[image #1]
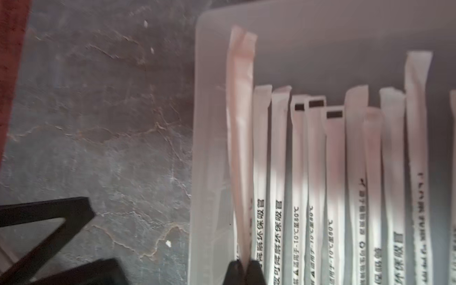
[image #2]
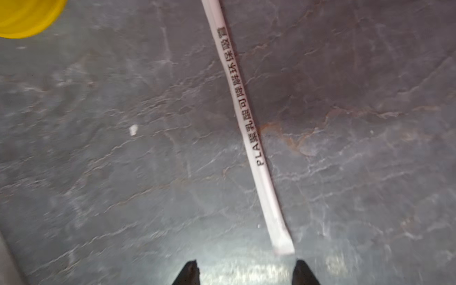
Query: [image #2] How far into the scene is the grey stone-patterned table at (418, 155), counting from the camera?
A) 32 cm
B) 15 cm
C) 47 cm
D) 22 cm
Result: B)
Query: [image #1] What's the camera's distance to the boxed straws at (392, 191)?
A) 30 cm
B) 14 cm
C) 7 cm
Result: B)
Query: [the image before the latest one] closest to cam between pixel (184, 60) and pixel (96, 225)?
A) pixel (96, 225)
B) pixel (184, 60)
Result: B)
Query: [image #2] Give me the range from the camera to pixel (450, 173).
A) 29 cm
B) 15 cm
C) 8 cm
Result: B)
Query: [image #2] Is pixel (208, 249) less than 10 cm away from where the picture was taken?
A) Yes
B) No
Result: B)
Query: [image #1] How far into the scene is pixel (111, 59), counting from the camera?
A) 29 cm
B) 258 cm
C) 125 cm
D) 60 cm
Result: A)
